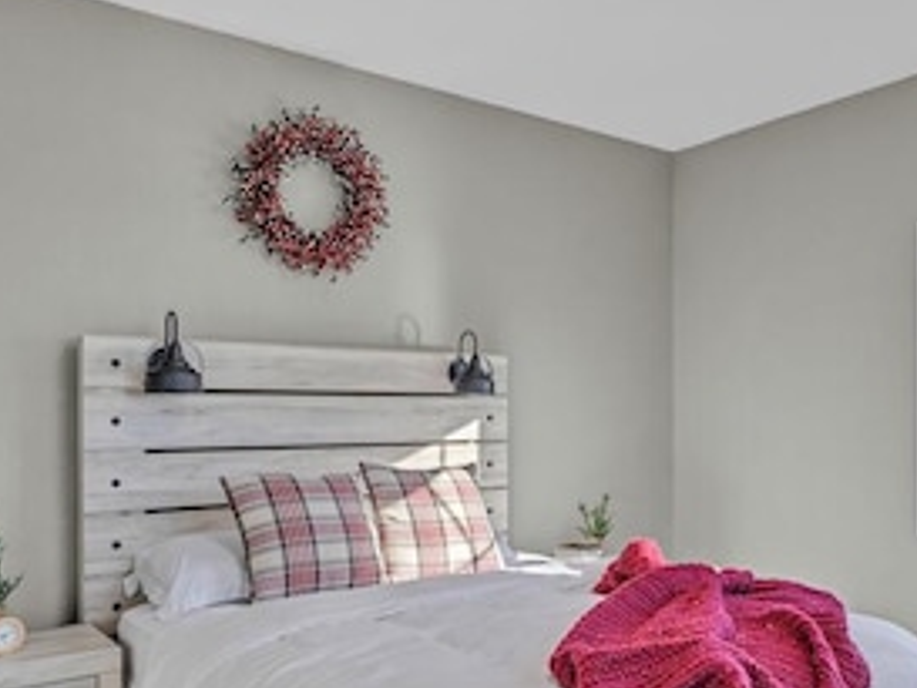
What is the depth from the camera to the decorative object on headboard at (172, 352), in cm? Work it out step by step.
Opposite edges: (172, 310), (172, 394)
True size parallel to the image plane: about 26.6 cm
Apparent size = 394 - 310 = 84 px
Focal length: about 970 px
Distance from the camera = focal length * true size / apparent size = 970 * 26.6 / 84 = 307.2 cm
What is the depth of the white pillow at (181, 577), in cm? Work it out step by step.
Opposite edges: (129, 582), (244, 562)
True size parallel to the image plane: about 34.7 cm
Apparent size = sqrt((244 - 129)^2 + (582 - 562)^2) = 117 px
Distance from the camera = focal length * true size / apparent size = 970 * 34.7 / 117 = 287.7 cm
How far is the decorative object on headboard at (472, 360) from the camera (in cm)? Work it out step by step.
Opposite edges: (463, 330), (492, 396)
True size parallel to the image plane: about 28.7 cm
Apparent size = sqrt((492 - 463)^2 + (396 - 330)^2) = 72 px
Distance from the camera = focal length * true size / apparent size = 970 * 28.7 / 72 = 386.7 cm
